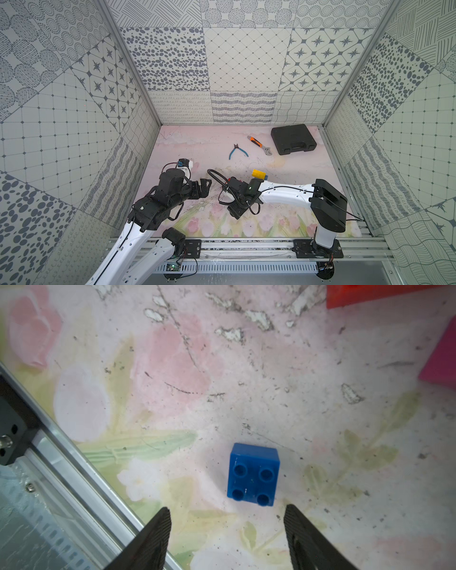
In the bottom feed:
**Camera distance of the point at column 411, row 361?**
9.0 centimetres

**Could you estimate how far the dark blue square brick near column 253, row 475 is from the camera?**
10.2 centimetres

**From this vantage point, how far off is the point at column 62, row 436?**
15.5 centimetres

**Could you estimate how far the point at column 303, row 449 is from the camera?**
11.3 centimetres

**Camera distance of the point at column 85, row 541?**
17.8 centimetres

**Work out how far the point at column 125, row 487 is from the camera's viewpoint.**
15.4 centimetres

